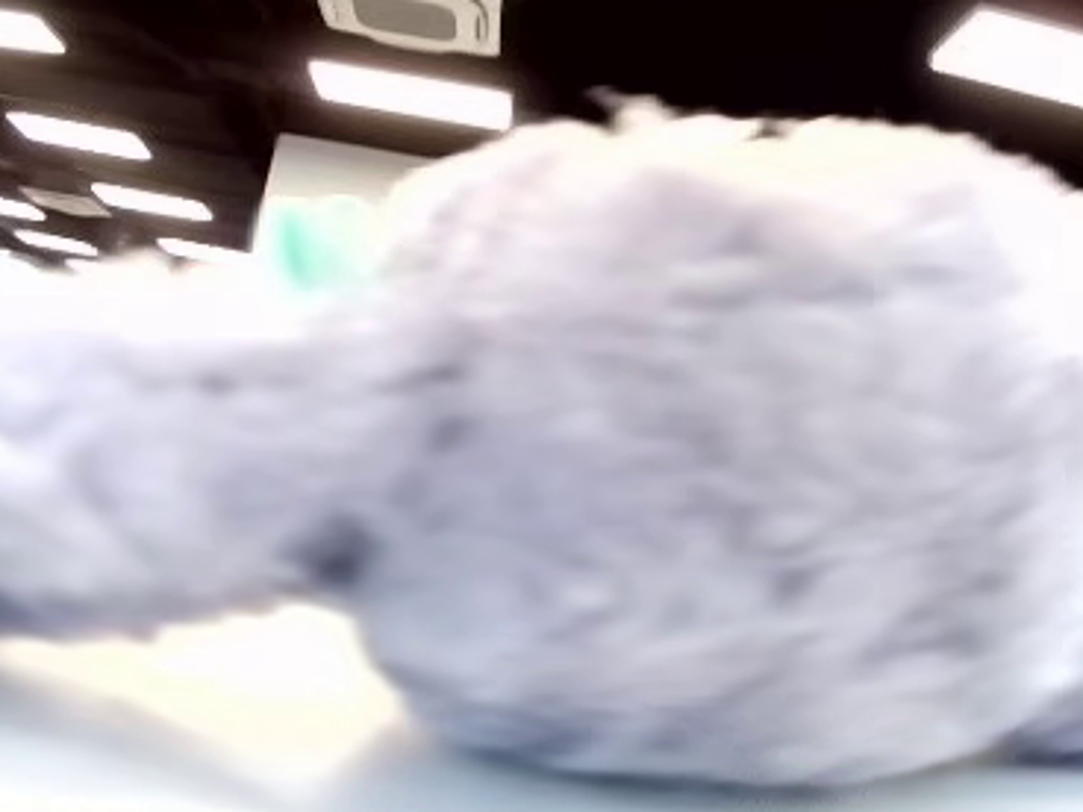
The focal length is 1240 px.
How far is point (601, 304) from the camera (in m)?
0.120
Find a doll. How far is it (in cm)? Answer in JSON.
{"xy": [746, 439], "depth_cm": 11.6}
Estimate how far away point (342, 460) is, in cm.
11.3
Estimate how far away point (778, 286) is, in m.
0.118
